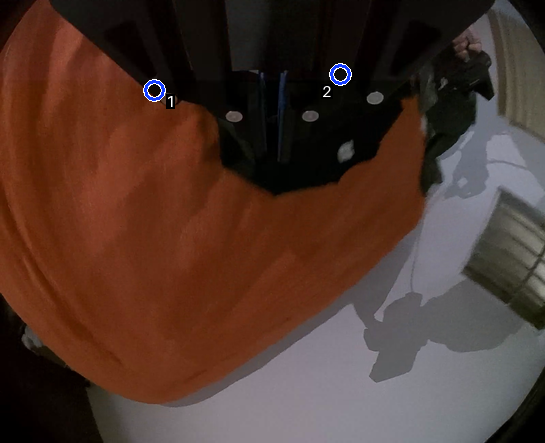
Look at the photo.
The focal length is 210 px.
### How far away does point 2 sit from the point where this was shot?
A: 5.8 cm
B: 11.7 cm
A

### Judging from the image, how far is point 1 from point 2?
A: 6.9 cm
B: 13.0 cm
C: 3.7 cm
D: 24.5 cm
A

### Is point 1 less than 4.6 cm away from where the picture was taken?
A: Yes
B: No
B

